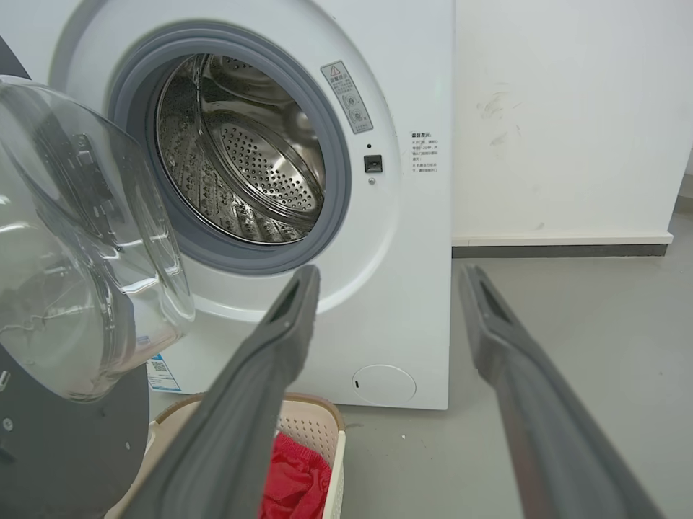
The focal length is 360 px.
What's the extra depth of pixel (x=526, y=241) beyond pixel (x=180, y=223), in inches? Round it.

About 17 in

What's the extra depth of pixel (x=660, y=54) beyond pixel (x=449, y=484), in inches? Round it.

About 7 in

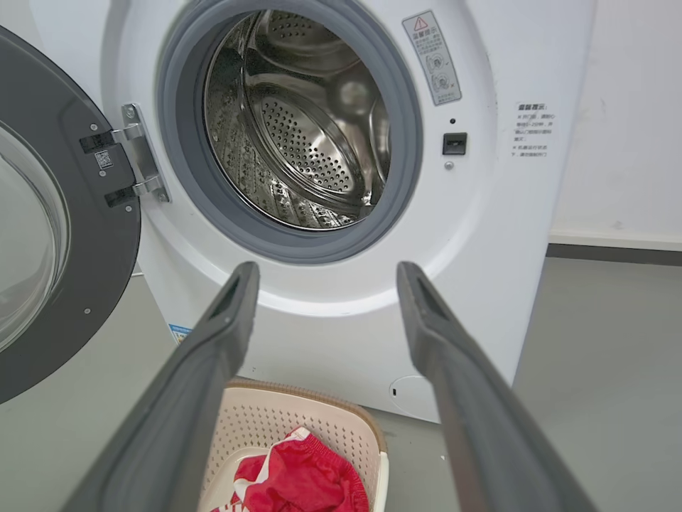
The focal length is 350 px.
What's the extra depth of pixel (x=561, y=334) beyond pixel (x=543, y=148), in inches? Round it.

About 17 in

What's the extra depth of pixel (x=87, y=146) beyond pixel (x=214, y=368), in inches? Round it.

About 13 in

